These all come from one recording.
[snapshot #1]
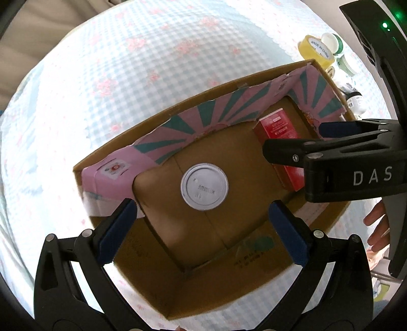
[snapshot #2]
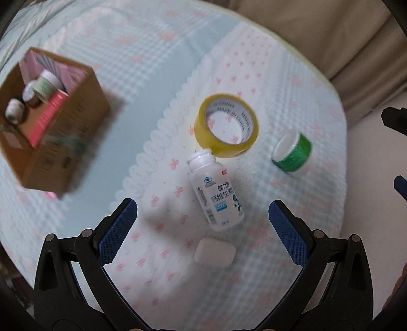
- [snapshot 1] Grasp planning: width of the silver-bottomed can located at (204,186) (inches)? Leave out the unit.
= 1.9
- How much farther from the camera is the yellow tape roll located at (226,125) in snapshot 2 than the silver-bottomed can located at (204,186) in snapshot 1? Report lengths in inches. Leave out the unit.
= 3.7
